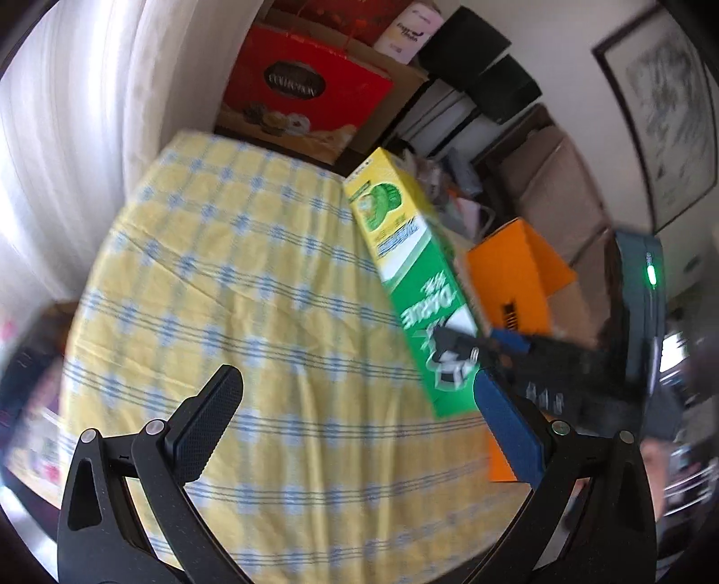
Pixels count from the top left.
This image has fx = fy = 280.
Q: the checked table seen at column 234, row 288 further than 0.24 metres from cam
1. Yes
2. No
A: 2
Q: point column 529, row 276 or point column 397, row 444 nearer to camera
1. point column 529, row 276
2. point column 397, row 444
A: 2
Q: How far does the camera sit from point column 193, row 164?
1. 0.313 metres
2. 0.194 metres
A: 2
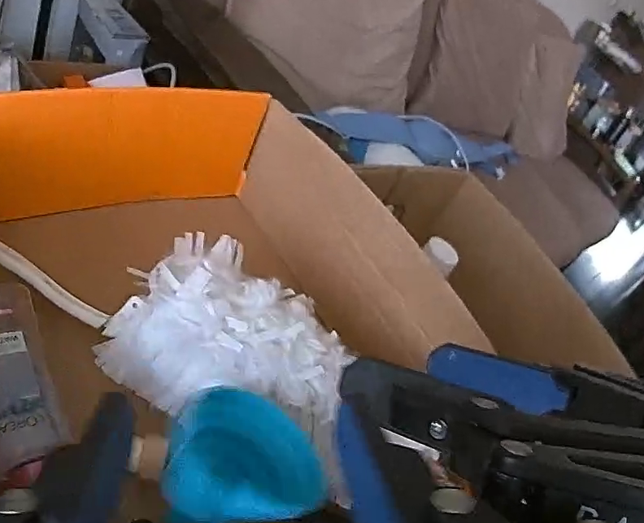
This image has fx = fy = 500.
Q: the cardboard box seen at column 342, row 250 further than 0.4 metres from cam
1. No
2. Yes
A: 1
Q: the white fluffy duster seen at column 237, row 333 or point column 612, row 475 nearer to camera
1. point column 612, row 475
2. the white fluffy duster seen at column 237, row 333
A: 1
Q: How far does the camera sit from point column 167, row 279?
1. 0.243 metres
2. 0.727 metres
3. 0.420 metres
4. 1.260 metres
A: 1
